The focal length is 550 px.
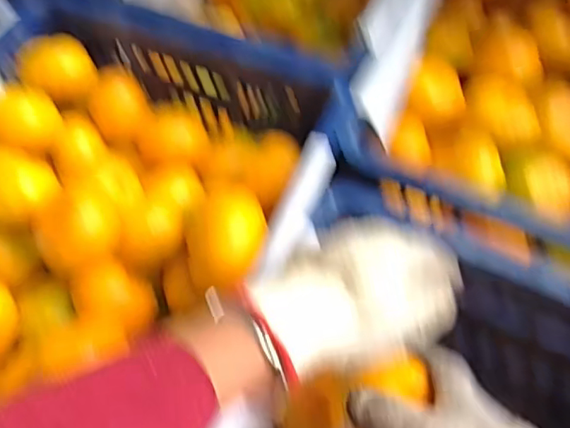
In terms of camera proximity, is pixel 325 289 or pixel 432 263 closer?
pixel 325 289

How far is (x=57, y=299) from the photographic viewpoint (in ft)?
1.607

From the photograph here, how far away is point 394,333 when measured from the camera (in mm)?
317

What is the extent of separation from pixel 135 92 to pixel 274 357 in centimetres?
37.4

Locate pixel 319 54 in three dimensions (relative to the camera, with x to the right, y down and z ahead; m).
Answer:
(0.050, -0.237, 0.805)

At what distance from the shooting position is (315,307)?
1.023 feet

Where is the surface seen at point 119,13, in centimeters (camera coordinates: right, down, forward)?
(-16.6, -20.1, 52.3)

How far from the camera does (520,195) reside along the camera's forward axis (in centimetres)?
53.1

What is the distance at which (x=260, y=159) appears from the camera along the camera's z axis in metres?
0.513

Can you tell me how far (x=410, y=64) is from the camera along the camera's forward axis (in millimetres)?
568

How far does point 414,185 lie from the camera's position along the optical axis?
478 mm

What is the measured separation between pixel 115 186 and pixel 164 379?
29.0 centimetres

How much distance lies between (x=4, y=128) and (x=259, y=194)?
25.6 centimetres

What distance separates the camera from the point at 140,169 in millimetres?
565

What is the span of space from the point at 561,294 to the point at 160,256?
305mm

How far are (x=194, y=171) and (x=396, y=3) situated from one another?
0.268m

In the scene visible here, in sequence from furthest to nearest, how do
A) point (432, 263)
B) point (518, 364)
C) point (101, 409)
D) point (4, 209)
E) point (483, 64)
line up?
point (483, 64), point (518, 364), point (4, 209), point (432, 263), point (101, 409)

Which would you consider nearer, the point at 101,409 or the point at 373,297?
the point at 101,409

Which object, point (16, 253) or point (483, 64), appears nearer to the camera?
point (16, 253)

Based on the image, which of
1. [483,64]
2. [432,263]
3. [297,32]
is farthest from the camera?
[297,32]

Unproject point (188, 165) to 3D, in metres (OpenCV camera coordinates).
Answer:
(-0.098, -0.049, 0.553)

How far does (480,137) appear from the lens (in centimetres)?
53.4

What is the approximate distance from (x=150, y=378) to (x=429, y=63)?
47.0 cm
